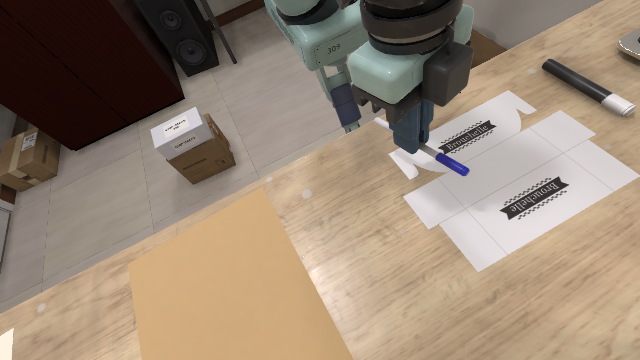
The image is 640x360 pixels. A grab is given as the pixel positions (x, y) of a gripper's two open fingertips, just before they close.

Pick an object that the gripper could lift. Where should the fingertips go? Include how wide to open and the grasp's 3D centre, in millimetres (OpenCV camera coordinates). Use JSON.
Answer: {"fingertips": [[561, 96], [598, 77]], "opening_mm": 62, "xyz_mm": [360, -128, 402]}

